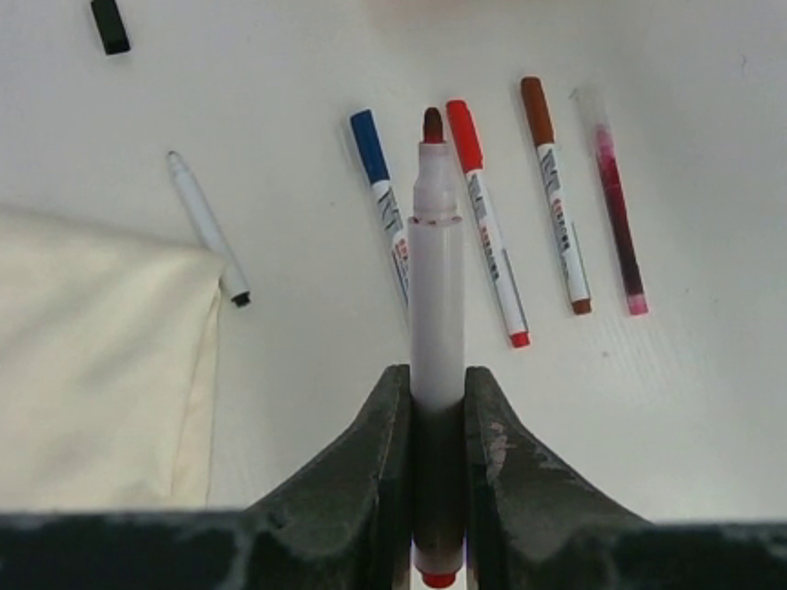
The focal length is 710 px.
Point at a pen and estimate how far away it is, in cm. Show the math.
Location: (234, 284)
Endpoints: (171, 151), (244, 304)
Apparent span = sqrt((244 - 171)**2 + (304 - 151)**2) = 170 px
True span ~ 8.4 cm
Depth = focal length * true span / apparent span = 710 * 8.4 / 170 = 35.1 cm
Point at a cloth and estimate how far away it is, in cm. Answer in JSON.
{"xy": [35, 352], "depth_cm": 30.1}
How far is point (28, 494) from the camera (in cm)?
28.9
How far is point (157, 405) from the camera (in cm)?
30.9
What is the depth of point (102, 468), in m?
0.298
